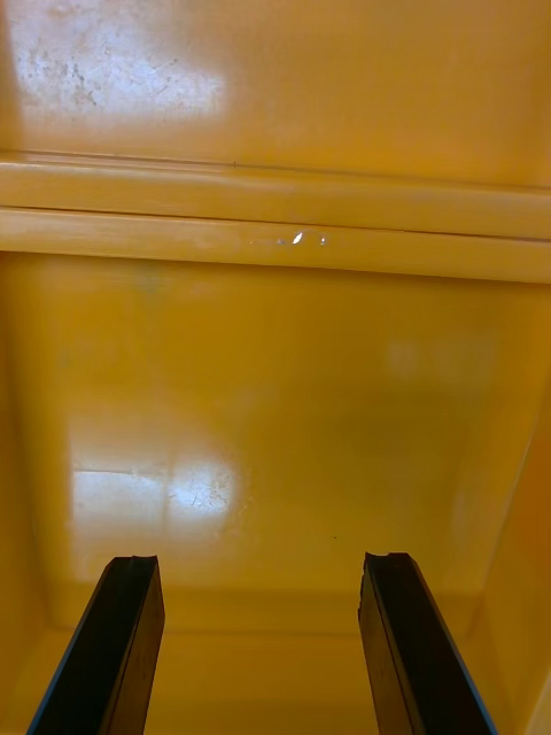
Where along the depth axis is pixel [350, 536], counting from the camera? No need to be exact. Reply in plain English.
Answer:
Somewhere near 289 millimeters.
Where along the depth axis is pixel [336, 26], counting from the camera? No need to be exact. Reply in plain English.
Answer:
Somewhere near 193 millimeters.
Where along the depth axis is pixel [22, 639], counting from the camera? No need to be exact. Reply in plain English.
Answer:
Somewhere near 290 millimeters.
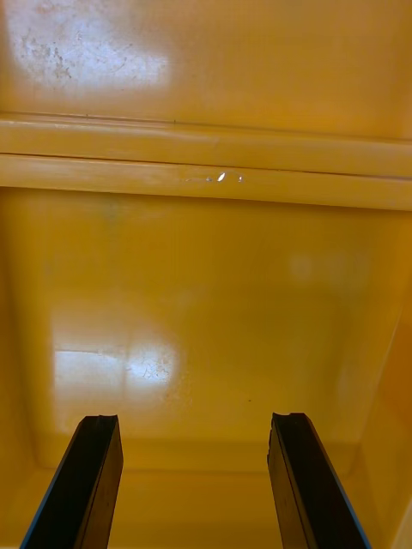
Where along the depth axis is pixel [275, 192], counting from the camera? No need to be exact. Reply in plain English.
Answer:
Somewhere near 165 millimeters.
Where along the depth axis is pixel [328, 70], counting from the camera? No need to be exact. Reply in plain English.
Answer:
Somewhere near 203 millimeters.
Where along the depth axis is pixel [142, 543], counting from the camera? No need to be exact. Reply in plain English.
Answer:
Somewhere near 280 millimeters.
